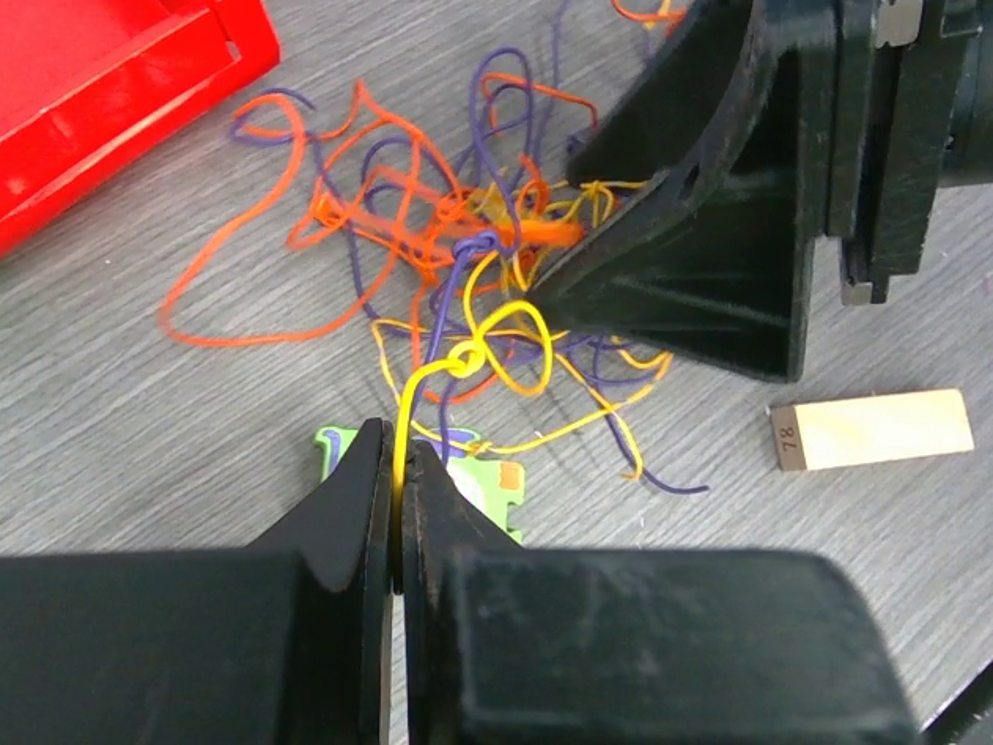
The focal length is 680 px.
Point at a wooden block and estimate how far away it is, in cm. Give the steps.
Location: (907, 426)
Edge pixels: (775, 441), (968, 419)
Apparent size = sqrt((968 - 775)^2 + (441 - 419)^2) = 194 px
Physical size: about 7.8 cm
Distance = focal length * physical size / apparent size = 680 * 7.8 / 194 = 27.3 cm
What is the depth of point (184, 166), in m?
0.243
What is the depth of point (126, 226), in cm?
23.6
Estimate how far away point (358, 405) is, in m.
0.238
